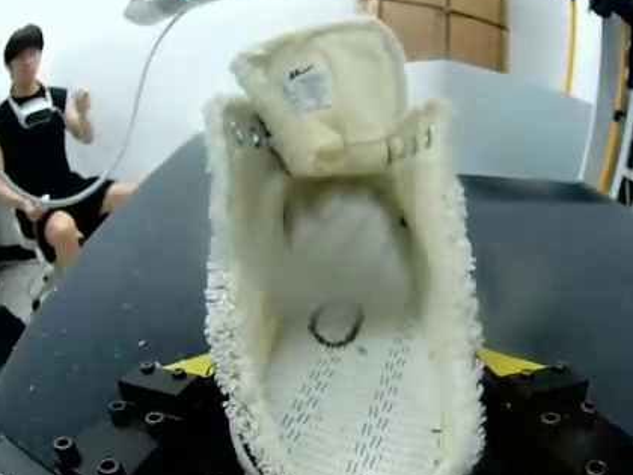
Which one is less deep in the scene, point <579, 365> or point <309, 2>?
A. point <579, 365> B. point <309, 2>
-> A. point <579, 365>
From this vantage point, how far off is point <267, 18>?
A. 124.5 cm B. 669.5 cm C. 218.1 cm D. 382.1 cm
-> A. 124.5 cm
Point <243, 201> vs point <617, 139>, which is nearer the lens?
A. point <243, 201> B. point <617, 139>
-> A. point <243, 201>
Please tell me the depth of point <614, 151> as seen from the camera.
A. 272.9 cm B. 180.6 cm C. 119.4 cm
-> C. 119.4 cm
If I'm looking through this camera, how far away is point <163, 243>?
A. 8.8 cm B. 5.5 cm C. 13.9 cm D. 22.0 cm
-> D. 22.0 cm
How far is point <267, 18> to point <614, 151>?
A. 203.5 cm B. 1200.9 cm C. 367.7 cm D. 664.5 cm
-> A. 203.5 cm
